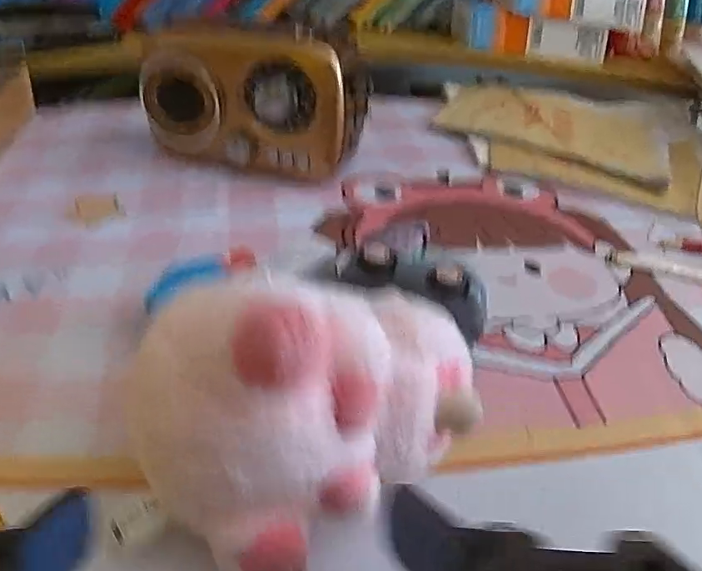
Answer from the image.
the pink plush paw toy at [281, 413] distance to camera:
14.2 cm
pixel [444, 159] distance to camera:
41.8 cm
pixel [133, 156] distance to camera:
39.8 cm
